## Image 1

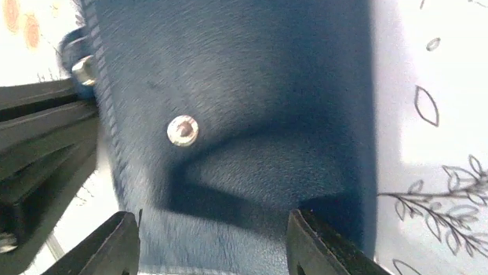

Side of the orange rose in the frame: left.
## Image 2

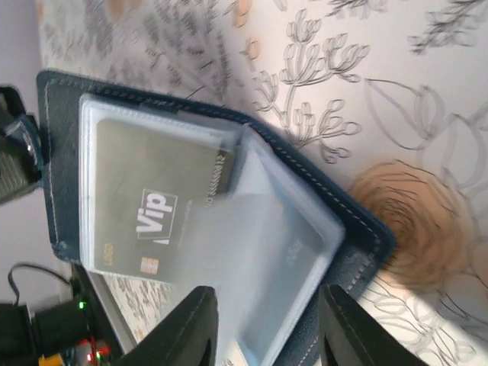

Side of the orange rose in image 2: right.
